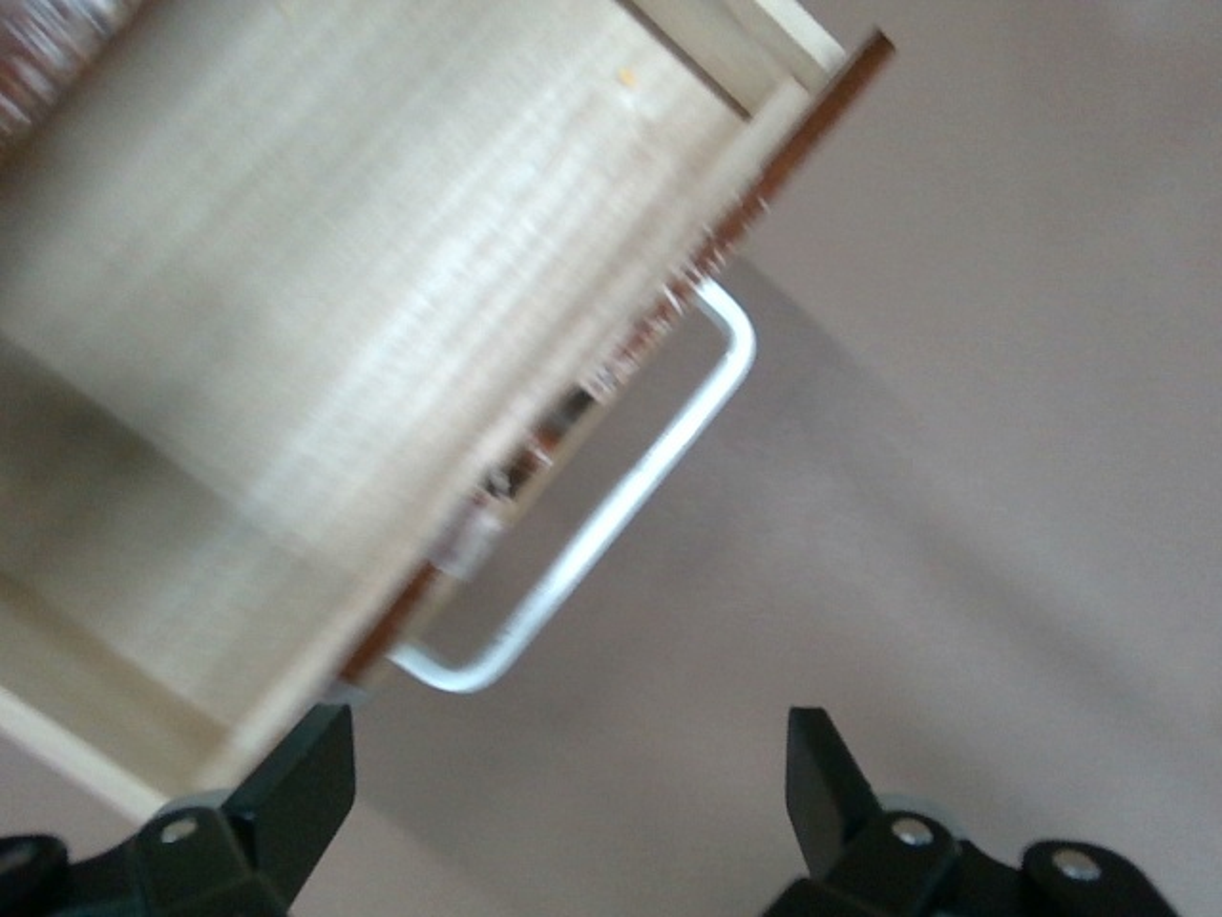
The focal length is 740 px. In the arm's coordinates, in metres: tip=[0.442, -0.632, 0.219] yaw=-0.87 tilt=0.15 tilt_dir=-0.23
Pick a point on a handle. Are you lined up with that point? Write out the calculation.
Handle: pixel (451, 673)
Spot straight below the gripper: (547, 584)
Offset right in the picture ≈ -0.036 m
Offset up in the picture ≈ -0.007 m
Picture right, in the arm's axes = (cos(yaw), sin(yaw)) = (cos(-0.87), sin(-0.87)) = (0.645, -0.764)
Picture up, in the arm's axes = (-sin(yaw), cos(yaw)) = (0.764, 0.645)
Move = offset right × picture right + offset up × picture up = -0.036 × (0.645, -0.764) + (-0.007) × (0.764, 0.645) = (-0.029, 0.023) m
Goal = tip + move = (0.442, -0.632) + (-0.029, 0.023) = (0.413, -0.609) m
Distance to move = √((-0.029)² + 0.023²) = 0.037 m
Lined up (within 0.02 m)? 0.037 ≥ 0.02, so no
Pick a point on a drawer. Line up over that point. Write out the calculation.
Drawer: pixel (319, 239)
Spot straight below the gripper: (547, 584)
Offset right in the picture ≈ -0.086 m
Offset up in the picture ≈ 0.152 m
Picture right, in the arm's axes = (cos(yaw), sin(yaw)) = (cos(-0.87), sin(-0.87)) = (0.645, -0.764)
Picture up, in the arm's axes = (-sin(yaw), cos(yaw)) = (0.764, 0.645)
Move = offset right × picture right + offset up × picture up = -0.086 × (0.645, -0.764) + 0.152 × (0.764, 0.645) = (0.061, 0.164) m
Goal = tip + move = (0.442, -0.632) + (0.061, 0.164) = (0.503, -0.468) m
Distance to move = √(0.061² + 0.164²) = 0.175 m
Lined up to begin with (within 0.02 m)? 0.175 ≥ 0.02, so no
